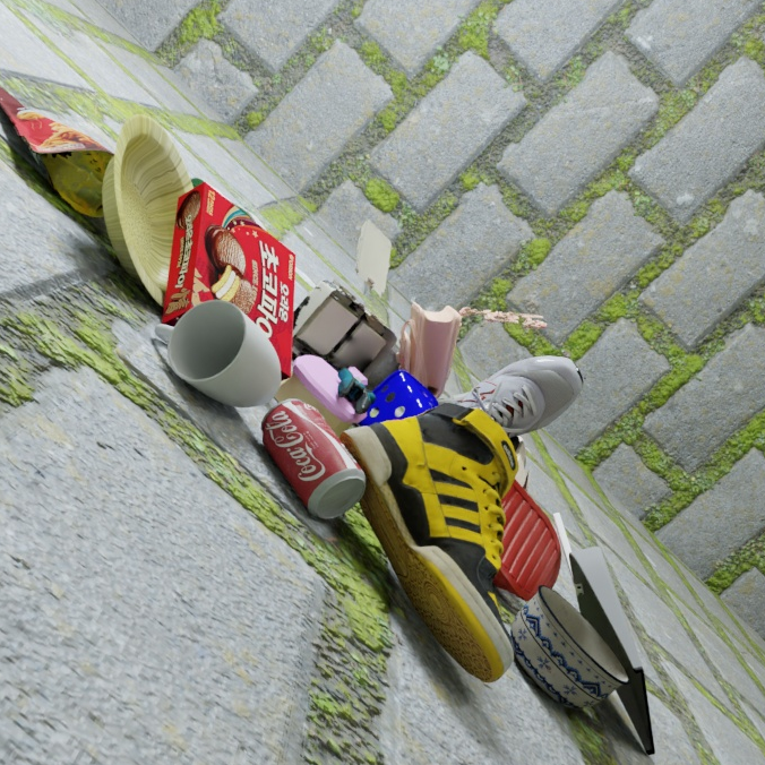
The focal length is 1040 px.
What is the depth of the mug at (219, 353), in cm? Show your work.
Opposite edges: (165, 359), (279, 359)
True span across the view ~ 9.5 cm
Apparent span = 279 - 165 = 114 px
Depth = focal length * true span / apparent span = 1040 * 9.5 / 114 = 86.7 cm
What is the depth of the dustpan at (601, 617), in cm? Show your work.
Opposite edges: (559, 513), (654, 752)
True span across the view ~ 26.8 cm
Apparent span = sqrt((654 - 559)**2 + (752 - 513)**2) = 257 px
Depth = focal length * true span / apparent span = 1040 * 26.8 / 257 = 108.5 cm
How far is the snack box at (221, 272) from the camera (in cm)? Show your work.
Opposite edges: (197, 183), (286, 376)
True span across the view ~ 20.3 cm
Apparent span = sqrt((286 - 197)**2 + (376 - 183)**2) = 213 px
Depth = focal length * true span / apparent span = 1040 * 20.3 / 213 = 99.1 cm
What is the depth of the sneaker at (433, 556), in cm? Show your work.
Opposite edges: (415, 415), (497, 680)
True span across the view ~ 22.2 cm
Apparent span = sqrt((497 - 415)**2 + (680 - 415)**2) = 277 px
Depth = focal length * true span / apparent span = 1040 * 22.2 / 277 = 83.4 cm
